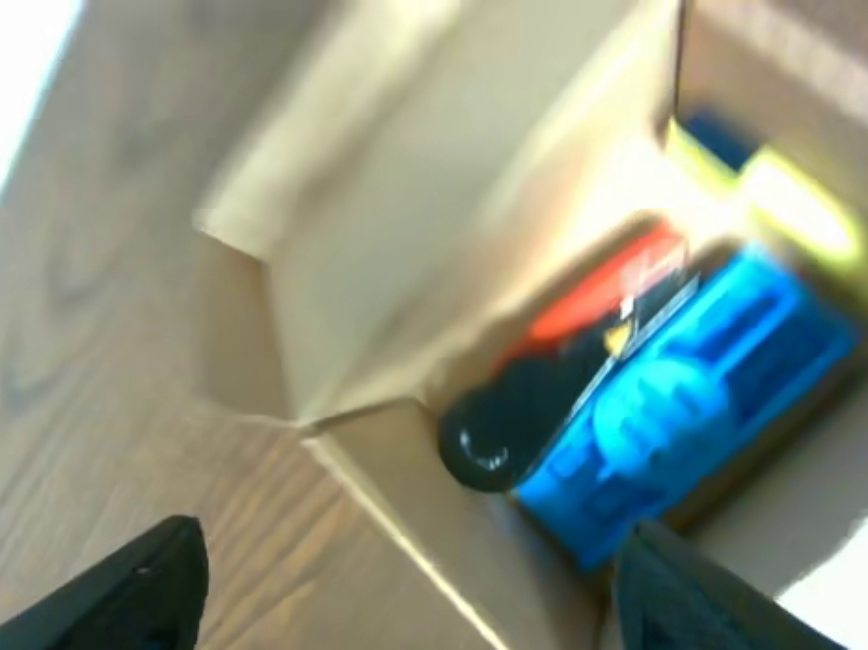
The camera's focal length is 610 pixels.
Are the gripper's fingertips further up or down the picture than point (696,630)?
The gripper's fingertips are further up in the picture.

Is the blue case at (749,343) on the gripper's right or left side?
Right, judging by the image.

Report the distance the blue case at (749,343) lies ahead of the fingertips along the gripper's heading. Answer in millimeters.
Around 138 millimeters to go.

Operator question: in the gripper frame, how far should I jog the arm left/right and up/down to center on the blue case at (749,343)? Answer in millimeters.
Go 134 millimeters right and 33 millimeters down.

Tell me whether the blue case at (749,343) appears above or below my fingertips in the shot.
In the shot, the blue case at (749,343) is above the fingertips.

